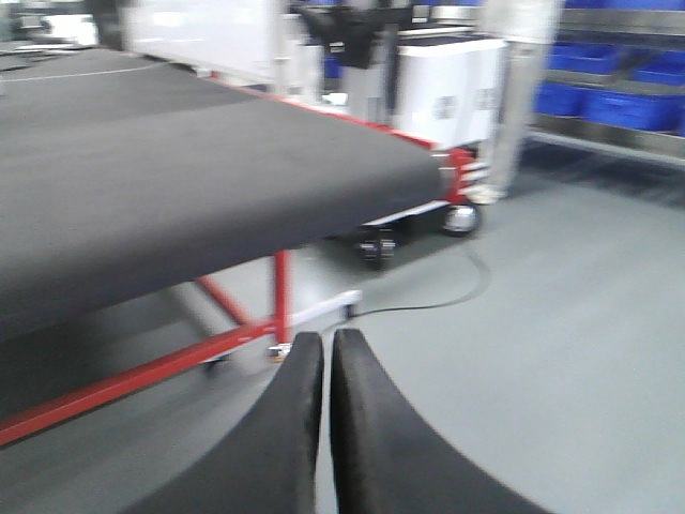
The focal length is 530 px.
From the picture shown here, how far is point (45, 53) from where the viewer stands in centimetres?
197.8

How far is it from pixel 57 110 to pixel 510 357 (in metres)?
1.37

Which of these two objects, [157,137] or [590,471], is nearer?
[157,137]

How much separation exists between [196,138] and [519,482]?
101.1cm

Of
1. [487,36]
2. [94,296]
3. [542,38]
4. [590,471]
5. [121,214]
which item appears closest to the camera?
[94,296]

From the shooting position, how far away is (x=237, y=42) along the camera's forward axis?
1488mm

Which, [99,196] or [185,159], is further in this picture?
[185,159]

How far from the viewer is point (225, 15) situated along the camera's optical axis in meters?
1.51

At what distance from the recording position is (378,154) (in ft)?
2.85

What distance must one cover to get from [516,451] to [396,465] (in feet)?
4.51

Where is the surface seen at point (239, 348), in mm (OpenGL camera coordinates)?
(-289, -355, -1634)

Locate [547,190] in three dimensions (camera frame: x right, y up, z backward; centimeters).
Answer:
(118.9, 24.2, -294.6)

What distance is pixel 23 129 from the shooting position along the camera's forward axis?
944 millimetres

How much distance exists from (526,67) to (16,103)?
2.17 metres

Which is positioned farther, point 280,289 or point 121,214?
point 280,289

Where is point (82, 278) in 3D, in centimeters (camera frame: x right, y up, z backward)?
(-26.0, -4.7, -55.3)

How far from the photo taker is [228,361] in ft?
5.17

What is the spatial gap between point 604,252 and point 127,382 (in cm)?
192.4

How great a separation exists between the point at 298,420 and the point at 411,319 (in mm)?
1738

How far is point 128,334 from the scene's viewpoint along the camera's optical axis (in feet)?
5.56

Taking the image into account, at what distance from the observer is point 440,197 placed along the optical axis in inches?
35.23

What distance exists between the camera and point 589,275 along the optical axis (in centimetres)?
206.7

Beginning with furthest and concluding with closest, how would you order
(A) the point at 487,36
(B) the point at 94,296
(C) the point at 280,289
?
(A) the point at 487,36
(C) the point at 280,289
(B) the point at 94,296
